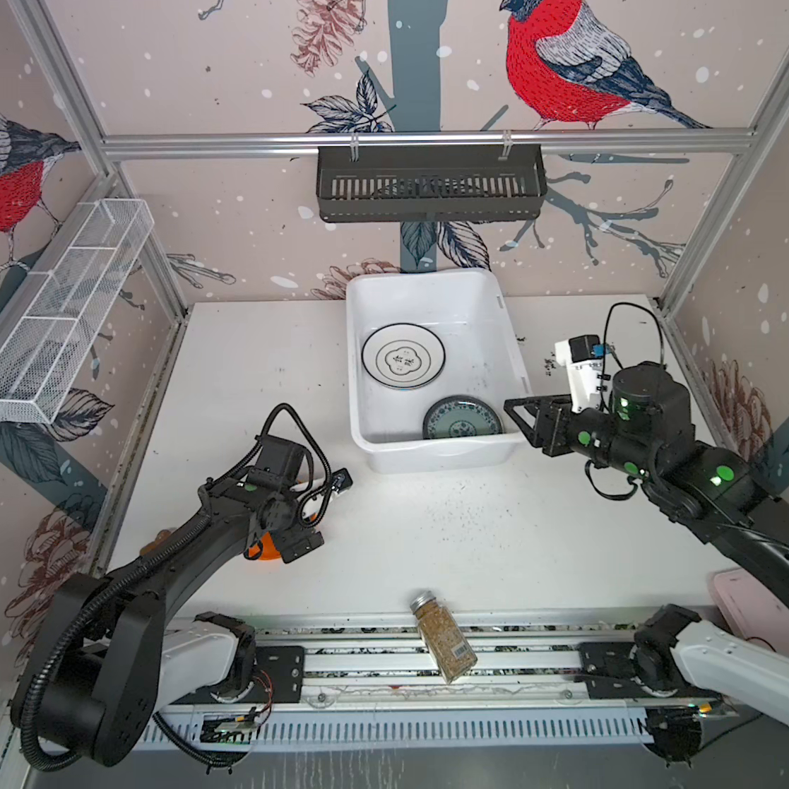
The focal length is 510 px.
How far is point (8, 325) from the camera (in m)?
0.712
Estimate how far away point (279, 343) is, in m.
1.181
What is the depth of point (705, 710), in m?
0.713
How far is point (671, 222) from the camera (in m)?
1.091
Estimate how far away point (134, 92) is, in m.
0.896
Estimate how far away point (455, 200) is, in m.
1.063
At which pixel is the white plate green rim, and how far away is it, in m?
(397, 355), 1.111 m
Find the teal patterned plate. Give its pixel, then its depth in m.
(458, 416), 1.019 m
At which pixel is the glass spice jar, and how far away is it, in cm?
(454, 656), 72.3 cm
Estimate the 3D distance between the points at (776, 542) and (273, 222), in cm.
99.0
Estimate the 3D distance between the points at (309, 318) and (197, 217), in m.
0.329
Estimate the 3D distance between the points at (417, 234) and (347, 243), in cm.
15.8
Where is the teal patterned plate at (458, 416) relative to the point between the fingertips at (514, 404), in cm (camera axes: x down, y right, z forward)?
5.7, -4.1, 31.1
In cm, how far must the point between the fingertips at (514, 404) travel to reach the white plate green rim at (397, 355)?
43.9
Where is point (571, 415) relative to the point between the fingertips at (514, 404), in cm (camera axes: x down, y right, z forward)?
0.4, 4.8, -9.2
